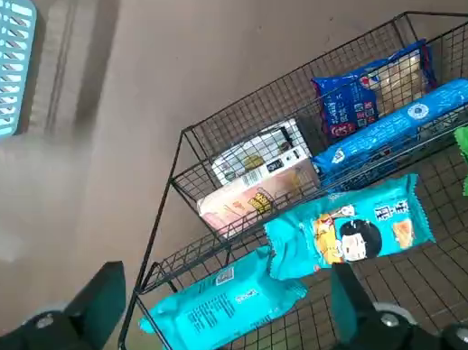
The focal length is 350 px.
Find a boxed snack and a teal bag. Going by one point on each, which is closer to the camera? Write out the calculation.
Boxed snack: pixel (289, 175), depth: about 43.8 cm
Teal bag: pixel (239, 299), depth: about 26.0 cm
Depths: 26.0 < 43.8
Closer: teal bag
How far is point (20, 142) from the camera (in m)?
0.655
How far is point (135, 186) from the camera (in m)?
0.656
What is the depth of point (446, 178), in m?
0.621
